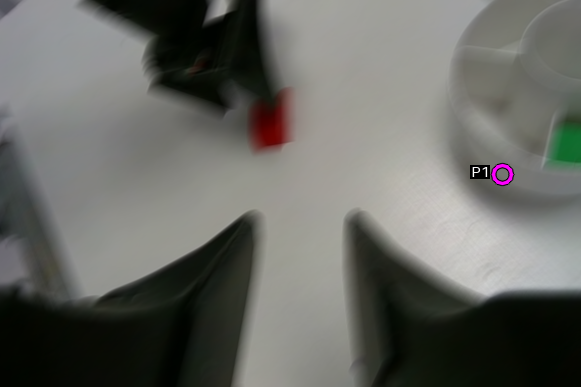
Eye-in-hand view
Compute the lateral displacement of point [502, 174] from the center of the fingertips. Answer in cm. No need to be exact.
right by 14
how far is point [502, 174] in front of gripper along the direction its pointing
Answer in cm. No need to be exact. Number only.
11
